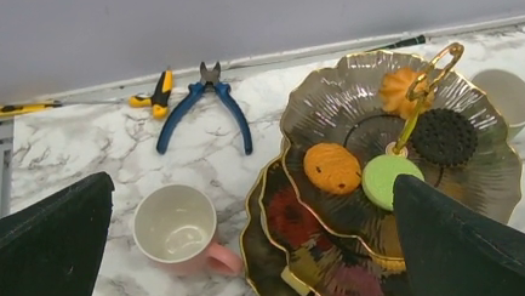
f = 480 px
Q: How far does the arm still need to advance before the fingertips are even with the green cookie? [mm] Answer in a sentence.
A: Only counting the approach direction, the green cookie is forward of the fingertip plane by 111 millimetres.
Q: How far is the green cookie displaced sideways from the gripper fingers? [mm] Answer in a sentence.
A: The side-to-side move that centers the gripper on the green cookie is 84 millimetres to the right.
